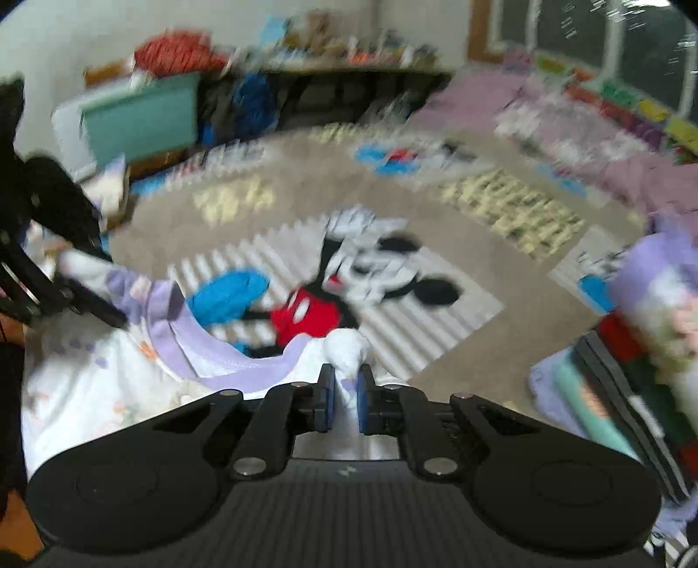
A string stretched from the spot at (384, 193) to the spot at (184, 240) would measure 373 millimetres.
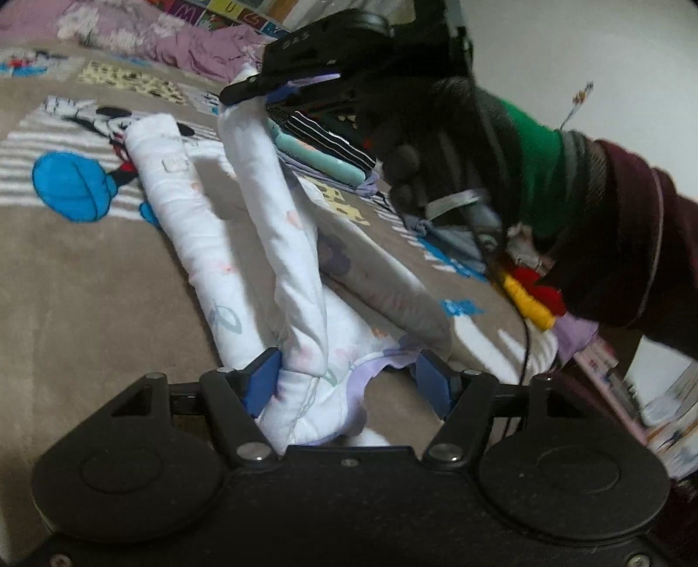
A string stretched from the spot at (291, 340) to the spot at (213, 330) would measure 46 millimetres.
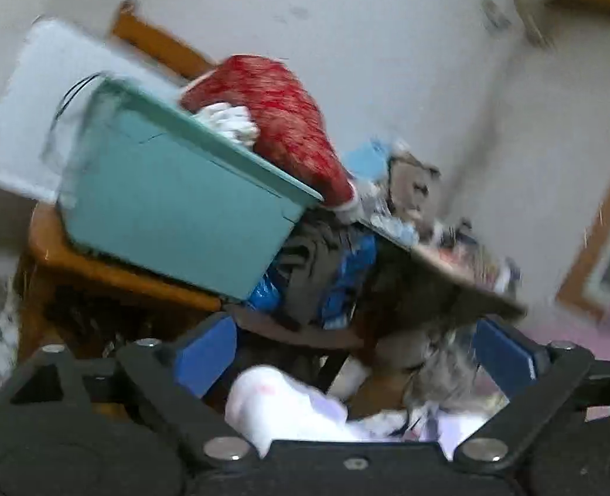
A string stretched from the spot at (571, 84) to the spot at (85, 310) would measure 2345 millimetres.
